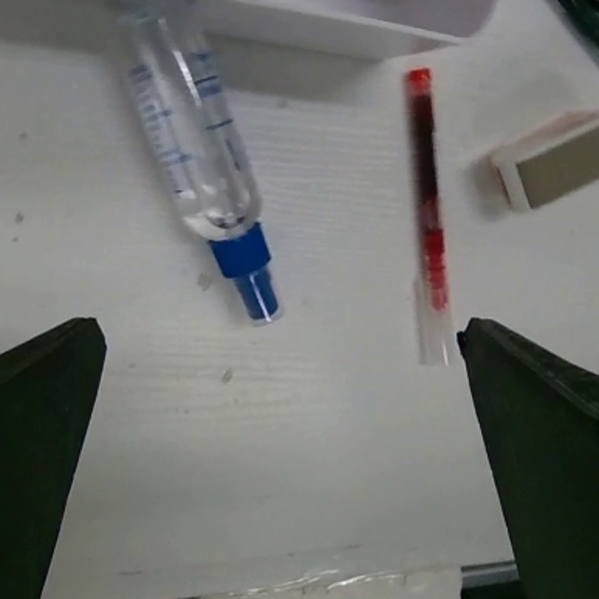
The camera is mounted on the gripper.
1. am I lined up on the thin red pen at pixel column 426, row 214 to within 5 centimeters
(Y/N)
N.
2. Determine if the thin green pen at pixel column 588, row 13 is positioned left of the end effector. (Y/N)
N.
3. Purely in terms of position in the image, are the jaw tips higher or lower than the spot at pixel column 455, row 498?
Higher.
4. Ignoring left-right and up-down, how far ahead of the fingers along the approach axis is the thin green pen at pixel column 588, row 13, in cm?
18.9 centimeters.
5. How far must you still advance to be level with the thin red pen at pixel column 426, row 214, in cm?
11.4 centimeters.
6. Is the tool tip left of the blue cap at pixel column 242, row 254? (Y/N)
N.
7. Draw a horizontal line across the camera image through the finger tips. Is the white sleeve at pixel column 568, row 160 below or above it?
Above.
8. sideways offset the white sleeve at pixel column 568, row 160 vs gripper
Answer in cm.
Right by 12.2 centimeters.
